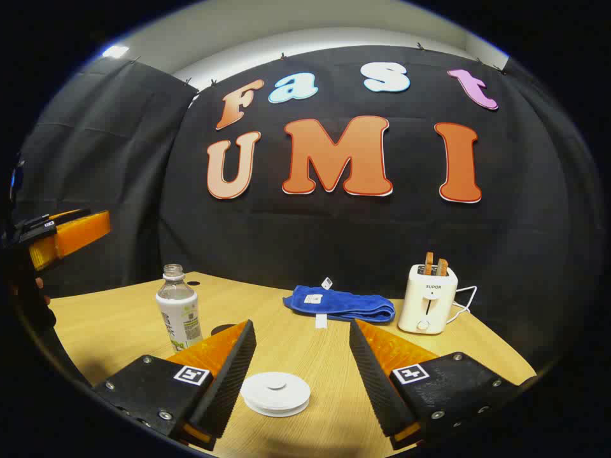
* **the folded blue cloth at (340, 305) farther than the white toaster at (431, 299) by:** 17.9 centimetres.
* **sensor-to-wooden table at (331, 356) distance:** 32.3 centimetres.
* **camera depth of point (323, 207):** 67.1 centimetres.
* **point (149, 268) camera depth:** 85.7 centimetres.
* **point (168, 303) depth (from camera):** 19.4 centimetres.
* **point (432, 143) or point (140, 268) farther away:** Point (140, 268).
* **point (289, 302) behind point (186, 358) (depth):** 51.0 centimetres.
